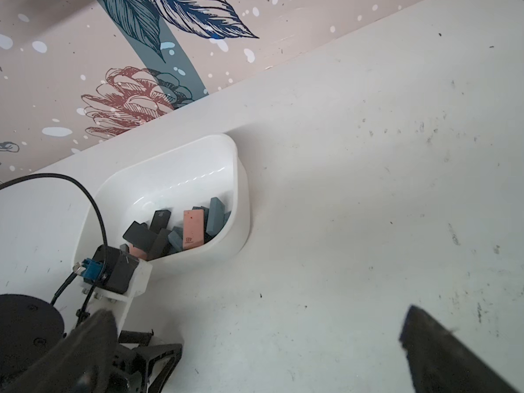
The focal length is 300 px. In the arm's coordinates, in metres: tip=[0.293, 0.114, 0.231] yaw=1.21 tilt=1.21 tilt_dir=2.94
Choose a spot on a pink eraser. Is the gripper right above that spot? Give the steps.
Pink eraser: at (192, 216)
Where the gripper would land: (359, 390)
Error right in the picture ≈ -0.163 m
Error up in the picture ≈ 0.166 m
Picture right, in the arm's axes = (cos(yaw), sin(yaw)) = (cos(1.21), sin(1.21)) = (0.353, 0.936)
Picture up, in the arm's axes = (-sin(yaw), cos(yaw)) = (-0.936, 0.353)
Move = error right * picture right + error up * picture up = -0.163 * (0.353, 0.936) + 0.166 * (-0.936, 0.353) = (-0.213, -0.094) m
Target = tip + move = (0.293, 0.114) + (-0.213, -0.094) = (0.080, 0.020) m
Distance to move = sqrt((-0.213)^2 + (-0.094)^2) = 0.233 m
Lined up (within 0.02 m)? 0.233 >= 0.02, so no
